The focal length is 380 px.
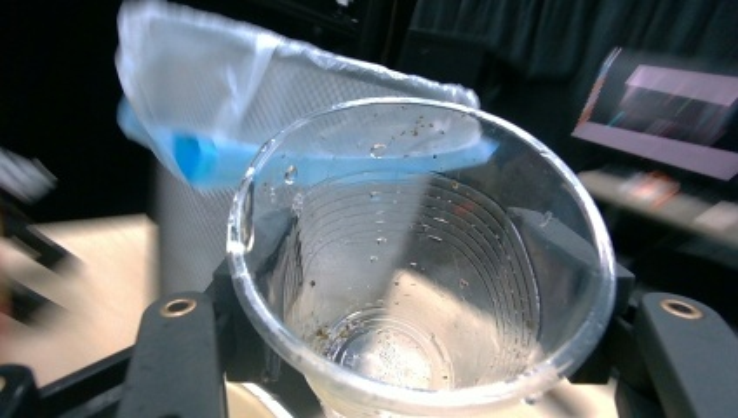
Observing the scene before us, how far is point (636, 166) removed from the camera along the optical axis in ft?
4.435

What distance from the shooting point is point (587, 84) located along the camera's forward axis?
1475 mm

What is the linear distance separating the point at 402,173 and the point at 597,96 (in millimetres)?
1611

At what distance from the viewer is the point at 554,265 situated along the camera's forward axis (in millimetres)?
92

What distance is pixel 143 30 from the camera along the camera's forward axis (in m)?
0.190

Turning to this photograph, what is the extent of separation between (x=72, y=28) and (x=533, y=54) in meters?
1.580

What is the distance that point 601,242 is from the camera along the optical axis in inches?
3.16

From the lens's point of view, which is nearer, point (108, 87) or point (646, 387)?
point (646, 387)

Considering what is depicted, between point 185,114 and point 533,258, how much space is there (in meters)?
0.169

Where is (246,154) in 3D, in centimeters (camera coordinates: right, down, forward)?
(-5.7, -2.5, 17.7)

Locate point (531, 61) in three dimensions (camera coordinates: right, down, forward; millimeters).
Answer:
(693, -622, 1597)

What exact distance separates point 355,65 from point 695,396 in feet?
0.548

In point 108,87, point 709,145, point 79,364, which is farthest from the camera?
point 709,145

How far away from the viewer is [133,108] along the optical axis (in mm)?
199

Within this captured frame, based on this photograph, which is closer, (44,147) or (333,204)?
(333,204)

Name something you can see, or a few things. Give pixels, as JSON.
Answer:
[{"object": "clear plastic cup", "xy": [416, 262]}]

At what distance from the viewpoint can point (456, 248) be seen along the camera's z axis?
0.153 meters

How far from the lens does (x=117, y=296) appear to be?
39.5 cm
